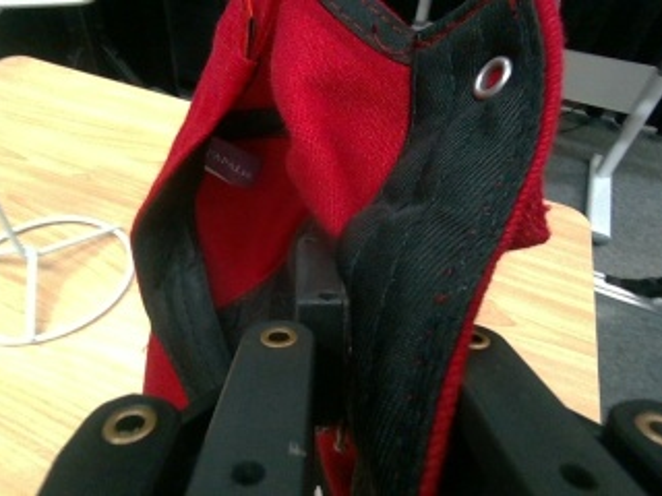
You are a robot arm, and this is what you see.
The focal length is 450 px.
(1) Which one is closer to the lens, the metal eyelet at (x=493, y=75) or the small purple label at (x=230, y=164), in this image?
Solution: the metal eyelet
(2) which is nearer, pixel (x=598, y=67) or pixel (x=220, y=87)
Solution: pixel (x=220, y=87)
(3) How far is pixel (x=172, y=125) from where the picture was taken? Give it in centimeters.
Solution: 53.4 centimeters
(4) Give the depth of pixel (x=377, y=172) relative to the camera. Give it in centimeters.
Solution: 9.8 centimeters
(5) Report the depth value at pixel (x=524, y=296). Give it in centimeters.
Solution: 38.8 centimeters
(6) How far would I have to move to get from the small purple label at (x=230, y=164) to pixel (x=598, y=67) in a straight line? Give it in centimeters.
Solution: 167.5 centimeters
(7) How far apart, point to point, are the metal eyelet at (x=493, y=75) and pixel (x=292, y=373)? Give it in centimeters.
Solution: 5.6 centimeters
